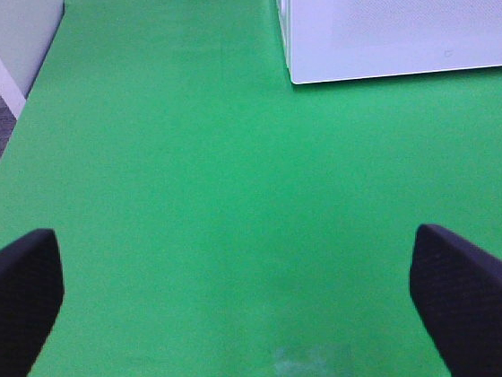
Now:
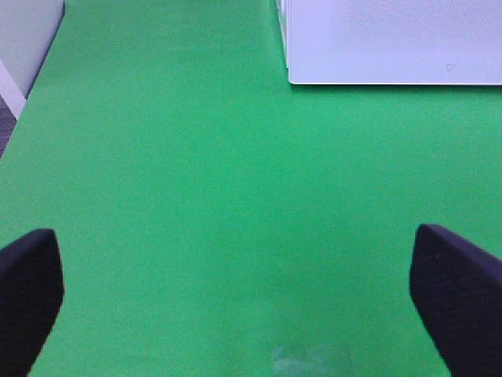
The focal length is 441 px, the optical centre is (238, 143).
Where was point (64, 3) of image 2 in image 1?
[64, 2]
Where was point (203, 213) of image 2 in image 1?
[204, 213]
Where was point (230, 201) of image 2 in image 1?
[231, 201]
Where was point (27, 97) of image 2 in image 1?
[27, 97]
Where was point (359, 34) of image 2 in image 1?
[359, 33]
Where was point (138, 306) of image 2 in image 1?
[138, 307]
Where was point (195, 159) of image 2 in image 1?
[196, 159]
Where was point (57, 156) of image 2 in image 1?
[57, 156]
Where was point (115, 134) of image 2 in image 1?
[115, 134]
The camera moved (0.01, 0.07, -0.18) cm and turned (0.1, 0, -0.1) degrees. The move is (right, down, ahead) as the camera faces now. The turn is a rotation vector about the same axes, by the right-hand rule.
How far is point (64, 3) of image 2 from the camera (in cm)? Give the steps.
In image 1: (64, 2)
Lens distortion: small
Corrected for the turn = (64, 2) rotated by (-0.1, 0, 0.1) degrees = (64, 3)
Shift in x = 64 - 64 = 0 px, too small to triangulate
Depth: about 74.2 cm
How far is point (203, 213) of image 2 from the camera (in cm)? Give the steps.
In image 1: (204, 213)
Lens distortion: small
Corrected for the turn = (204, 213) rotated by (-0.1, 0, 0.1) degrees = (204, 214)
Shift in x = 204 - 203 = 1 px, too small to triangulate
Depth: about 44.0 cm
